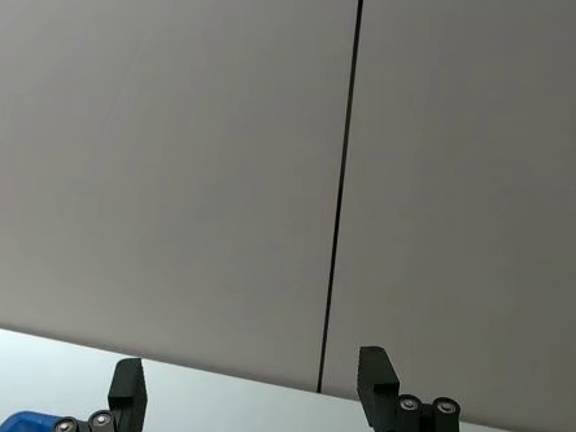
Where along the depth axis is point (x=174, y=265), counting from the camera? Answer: about 55.9 centimetres
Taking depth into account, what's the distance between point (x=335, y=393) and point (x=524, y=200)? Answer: about 28.4 centimetres
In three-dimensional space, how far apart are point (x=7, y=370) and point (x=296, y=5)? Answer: about 50.2 centimetres
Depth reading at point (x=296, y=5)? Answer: about 45.0 centimetres
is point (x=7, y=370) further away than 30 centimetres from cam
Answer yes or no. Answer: yes
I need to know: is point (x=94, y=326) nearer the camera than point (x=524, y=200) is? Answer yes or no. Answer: no
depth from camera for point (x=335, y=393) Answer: about 57.5 centimetres
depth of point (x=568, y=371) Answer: about 51.0 centimetres
